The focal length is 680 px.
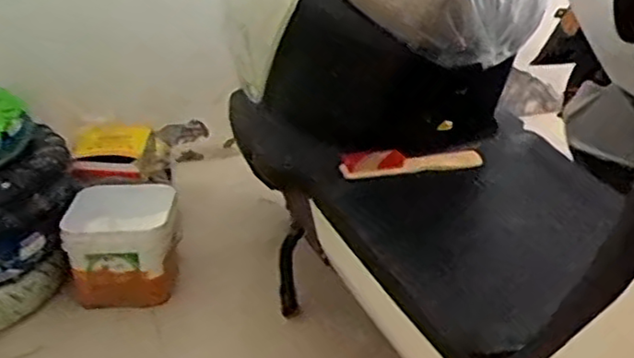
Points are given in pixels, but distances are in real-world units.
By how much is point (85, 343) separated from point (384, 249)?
1.889 ft

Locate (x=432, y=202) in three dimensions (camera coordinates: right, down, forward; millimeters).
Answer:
(177, 36, 1036)

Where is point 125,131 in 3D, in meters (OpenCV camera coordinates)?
(-0.426, -0.106, 1.511)

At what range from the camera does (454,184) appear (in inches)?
41.02

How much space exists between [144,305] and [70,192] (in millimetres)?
266

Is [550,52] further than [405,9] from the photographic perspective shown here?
Yes

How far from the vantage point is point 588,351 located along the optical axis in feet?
1.737

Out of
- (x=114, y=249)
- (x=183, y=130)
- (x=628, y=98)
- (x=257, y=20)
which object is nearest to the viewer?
(x=257, y=20)

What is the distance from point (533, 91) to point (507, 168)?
129.4 centimetres

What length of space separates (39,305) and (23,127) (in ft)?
1.108

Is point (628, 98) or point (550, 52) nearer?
point (628, 98)

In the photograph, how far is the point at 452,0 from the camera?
83.6 cm

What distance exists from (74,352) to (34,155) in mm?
373

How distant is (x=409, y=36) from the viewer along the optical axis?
33.81 inches

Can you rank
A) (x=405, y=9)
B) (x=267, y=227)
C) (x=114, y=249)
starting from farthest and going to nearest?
(x=267, y=227) → (x=114, y=249) → (x=405, y=9)

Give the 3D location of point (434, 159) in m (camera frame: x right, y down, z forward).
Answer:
(0.177, -0.030, 1.021)

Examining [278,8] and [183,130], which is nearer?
[278,8]

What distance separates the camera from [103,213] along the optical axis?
1.418 meters

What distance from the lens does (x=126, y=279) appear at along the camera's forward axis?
129.5 centimetres

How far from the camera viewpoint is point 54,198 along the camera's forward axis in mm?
1272

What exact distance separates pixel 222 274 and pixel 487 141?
0.643 metres

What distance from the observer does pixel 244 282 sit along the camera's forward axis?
4.740 feet

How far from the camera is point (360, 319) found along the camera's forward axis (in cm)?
136.5
